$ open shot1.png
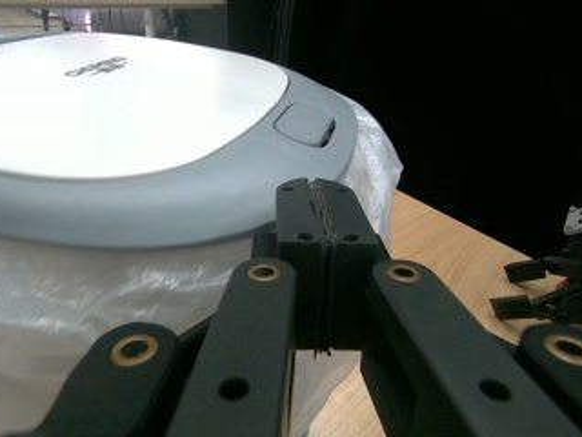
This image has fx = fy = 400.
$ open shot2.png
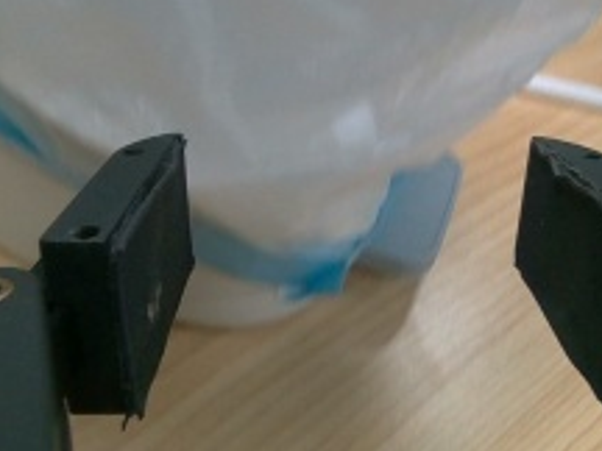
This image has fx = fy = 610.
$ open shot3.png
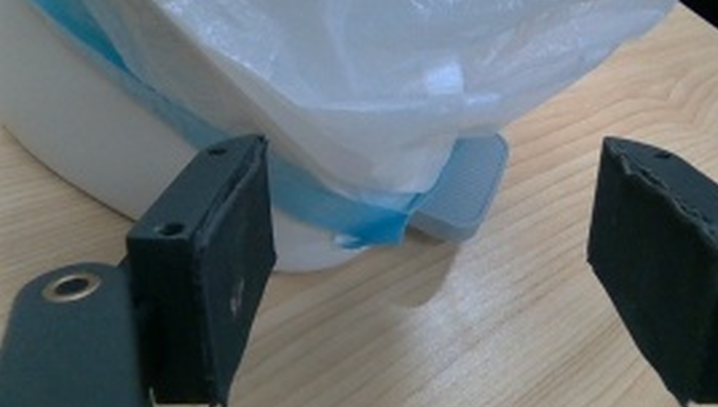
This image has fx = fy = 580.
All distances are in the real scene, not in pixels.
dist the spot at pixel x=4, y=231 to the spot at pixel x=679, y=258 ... 0.21 meters.
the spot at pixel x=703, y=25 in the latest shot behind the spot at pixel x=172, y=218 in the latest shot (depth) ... 0.43 meters.
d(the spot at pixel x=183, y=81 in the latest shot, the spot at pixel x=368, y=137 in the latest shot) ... 0.05 meters.
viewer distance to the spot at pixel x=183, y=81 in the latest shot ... 0.15 meters.
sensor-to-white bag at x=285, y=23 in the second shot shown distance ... 0.11 meters.
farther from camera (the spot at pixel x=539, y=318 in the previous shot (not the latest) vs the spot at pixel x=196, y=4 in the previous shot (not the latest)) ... The spot at pixel x=539, y=318 in the previous shot (not the latest).
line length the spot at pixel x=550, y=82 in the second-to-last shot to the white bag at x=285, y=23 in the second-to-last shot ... 0.30 meters.
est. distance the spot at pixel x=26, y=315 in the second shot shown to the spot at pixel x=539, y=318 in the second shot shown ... 0.22 meters.
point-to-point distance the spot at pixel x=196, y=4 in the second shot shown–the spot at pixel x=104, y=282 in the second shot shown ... 0.05 meters.
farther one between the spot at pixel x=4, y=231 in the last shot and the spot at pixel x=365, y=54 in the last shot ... The spot at pixel x=4, y=231 in the last shot.
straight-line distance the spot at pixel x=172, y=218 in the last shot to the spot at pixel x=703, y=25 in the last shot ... 0.58 meters.
